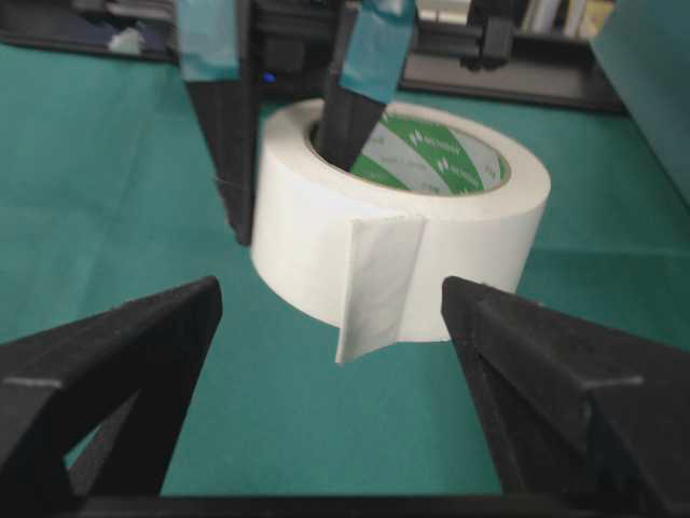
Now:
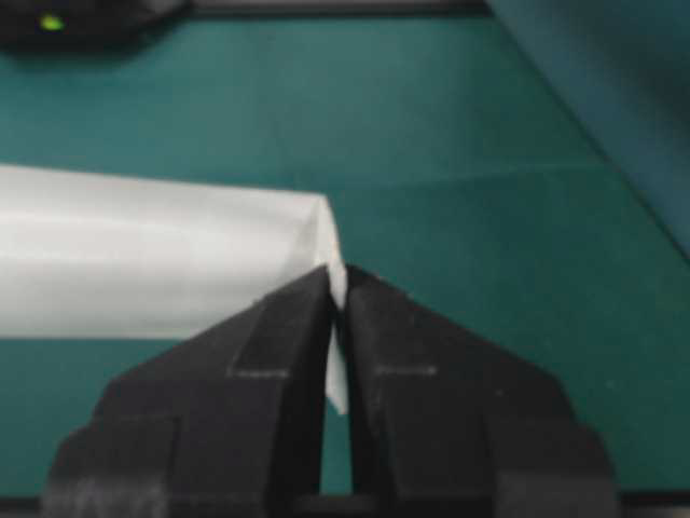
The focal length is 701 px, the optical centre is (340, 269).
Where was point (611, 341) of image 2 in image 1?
out of view
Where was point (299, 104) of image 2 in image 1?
hidden
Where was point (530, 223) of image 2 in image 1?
[682, 327]
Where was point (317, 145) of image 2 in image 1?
hidden
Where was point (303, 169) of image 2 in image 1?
hidden
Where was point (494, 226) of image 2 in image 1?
[649, 322]
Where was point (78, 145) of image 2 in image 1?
hidden
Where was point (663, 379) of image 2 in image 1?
out of view
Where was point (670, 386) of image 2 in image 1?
out of view
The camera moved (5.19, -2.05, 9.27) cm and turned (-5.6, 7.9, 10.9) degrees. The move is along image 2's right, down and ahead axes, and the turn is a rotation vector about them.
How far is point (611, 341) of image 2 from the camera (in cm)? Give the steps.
In image 1: out of view, so can't triangulate
Depth by eye ≈ 34.2 cm
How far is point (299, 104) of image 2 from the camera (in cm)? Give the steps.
In image 1: hidden, so can't triangulate
Depth by eye ≈ 47.2 cm
